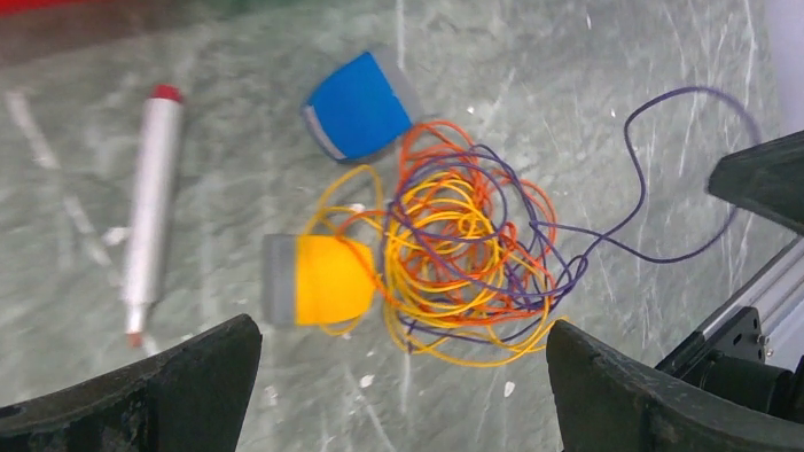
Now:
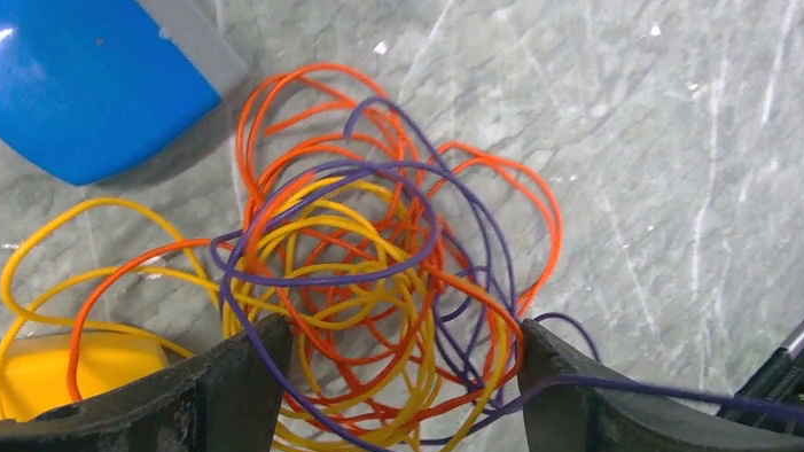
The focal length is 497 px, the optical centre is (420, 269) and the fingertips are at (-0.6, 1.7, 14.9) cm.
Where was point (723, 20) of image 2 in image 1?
[652, 111]
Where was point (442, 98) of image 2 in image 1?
[498, 139]
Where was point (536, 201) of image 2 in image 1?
[540, 207]
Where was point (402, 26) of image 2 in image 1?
[481, 100]
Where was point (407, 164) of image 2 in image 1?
[480, 171]
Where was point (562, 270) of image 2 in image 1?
[558, 248]
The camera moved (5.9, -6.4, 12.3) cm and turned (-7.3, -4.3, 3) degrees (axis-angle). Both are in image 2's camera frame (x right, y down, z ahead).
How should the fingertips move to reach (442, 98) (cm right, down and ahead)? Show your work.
Same point in image 1: (498, 139)
Lens distortion: small
Without the rotation = (498, 139) rotated by (7.3, 4.3, -3) degrees = (532, 61)
Shift in x = 532 - 442 = 90 px
Pixels from centre = 532 - 420 = 112 px
Depth = (focal length × move right - pixels from centre × move ahead) / shift = (497 × 5.9 - 112 × 12.3) / 90 = (2932.3 - 1377.6) / 90 = 1554.7 / 90 = 17.3 cm
Right of the camera = (x - centre x) × depth / focal length = (442 - 420) × 17.3 / 497 = 0.8 cm
Down from the camera = (y - centre y) × depth / focal length = (98 - 269) × 17.3 / 497 = -6.0 cm
From the fingertips = (right, down, depth) - fingertips = (0.8, -6.0, 17.3) - (-0.6, 1.7, 14.9) = (1.4, -7.7, 2.4) cm
Would closing now pinch that exact spot? no
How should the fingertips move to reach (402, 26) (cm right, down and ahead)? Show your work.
Same point in image 1: (481, 100)
Lens distortion: small
Without the rotation = (481, 100) rotated by (7.3, 4.3, -3) degrees = (512, 19)
Shift in x = 512 - 402 = 110 px
Pixels from centre = 512 - 420 = 92 px
Depth = (focal length × move right - pixels from centre × move ahead) / shift = (497 × 5.9 - 92 × 12.3) / 110 = (2932.3 - 1131.6) / 110 = 1800.7 / 110 = 16.4 cm
Right of the camera = (x - centre x) × depth / focal length = (402 - 420) × 16.4 / 497 = -0.6 cm
Down from the camera = (y - centre y) × depth / focal length = (26 - 269) × 16.4 / 497 = -8.0 cm
From the fingertips = (right, down, depth) - fingertips = (-0.6, -8.0, 16.4) - (-0.6, 1.7, 14.9) = (0.0, -9.7, 1.5) cm
Would closing now pinch that exact spot? no
